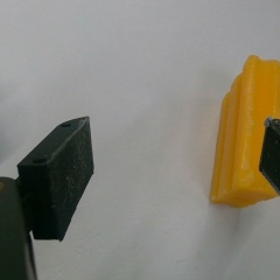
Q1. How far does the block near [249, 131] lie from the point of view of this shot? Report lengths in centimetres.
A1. Roughly 16.6 centimetres from the viewpoint.

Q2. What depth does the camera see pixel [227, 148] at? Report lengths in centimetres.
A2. Roughly 19.7 centimetres from the viewpoint.

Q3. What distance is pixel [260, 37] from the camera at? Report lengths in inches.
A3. 11.1 inches, roughly.

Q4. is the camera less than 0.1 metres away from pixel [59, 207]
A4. yes

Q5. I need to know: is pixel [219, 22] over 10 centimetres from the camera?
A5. yes

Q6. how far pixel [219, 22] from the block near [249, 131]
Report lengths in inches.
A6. It comes to 7.2 inches.

